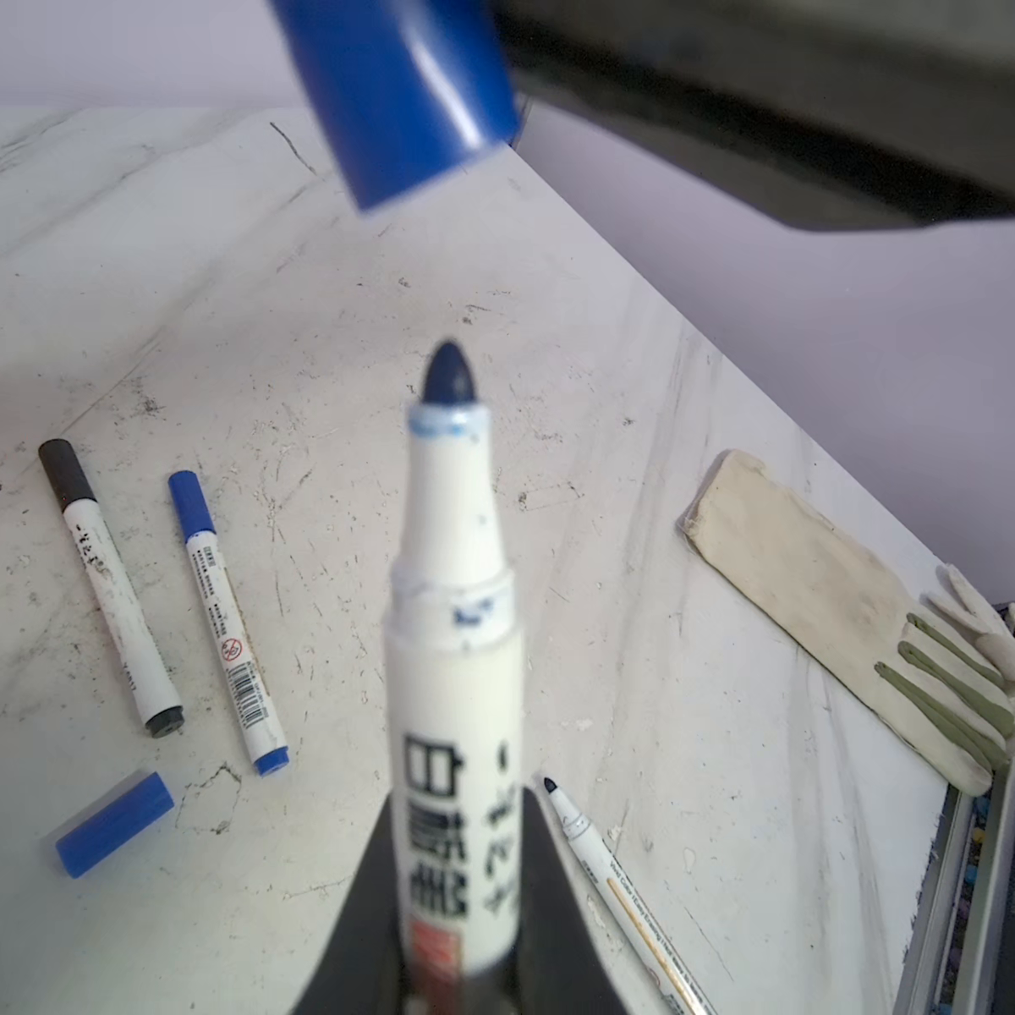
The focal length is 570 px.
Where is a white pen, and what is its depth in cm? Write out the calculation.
Pixel: (93, 540)
Edge pixels: (53, 439), (170, 731)
Apparent size = √((170 - 53)² + (731 - 439)²) = 315 px
Physical size ≈ 13.8 cm
Depth = focal length × physical size / apparent size = 570 × 13.8 / 315 = 25.0 cm
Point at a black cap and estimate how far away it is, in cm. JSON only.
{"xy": [70, 488], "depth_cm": 25.3}
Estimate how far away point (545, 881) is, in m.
0.063
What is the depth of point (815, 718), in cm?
35.0
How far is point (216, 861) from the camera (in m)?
0.210
